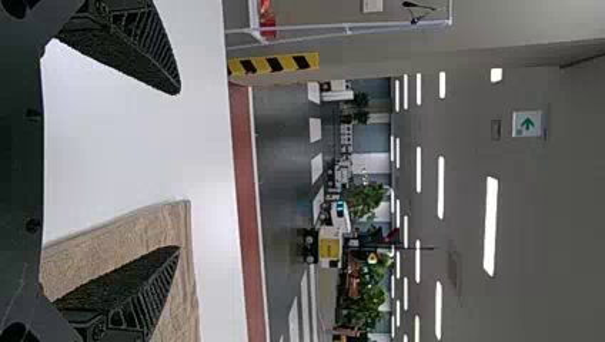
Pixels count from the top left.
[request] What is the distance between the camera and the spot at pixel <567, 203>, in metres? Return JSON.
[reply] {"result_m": 2.498}
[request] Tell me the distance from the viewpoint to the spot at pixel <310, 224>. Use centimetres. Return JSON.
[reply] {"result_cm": 660.2}
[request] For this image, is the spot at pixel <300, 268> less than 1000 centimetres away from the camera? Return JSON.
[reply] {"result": true}
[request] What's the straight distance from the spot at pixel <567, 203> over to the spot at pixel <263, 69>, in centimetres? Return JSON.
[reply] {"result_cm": 264.7}
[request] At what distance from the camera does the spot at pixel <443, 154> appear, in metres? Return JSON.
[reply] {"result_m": 6.175}
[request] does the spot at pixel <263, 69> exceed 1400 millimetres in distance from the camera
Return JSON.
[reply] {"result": true}
